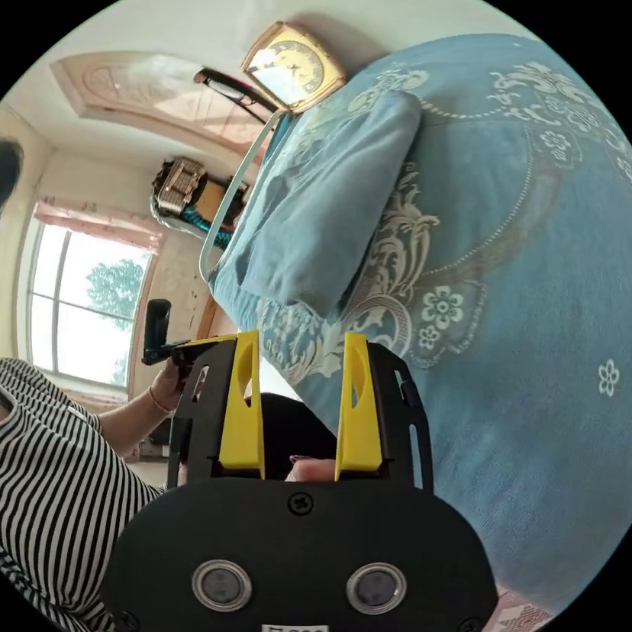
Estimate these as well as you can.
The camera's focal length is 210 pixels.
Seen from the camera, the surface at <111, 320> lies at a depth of 85.3 inches.
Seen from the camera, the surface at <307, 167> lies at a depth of 15.1 inches.
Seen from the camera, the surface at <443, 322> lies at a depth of 6.5 inches.
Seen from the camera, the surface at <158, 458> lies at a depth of 92.0 inches.
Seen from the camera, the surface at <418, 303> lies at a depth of 7.4 inches.
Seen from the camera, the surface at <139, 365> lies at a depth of 94.3 inches.
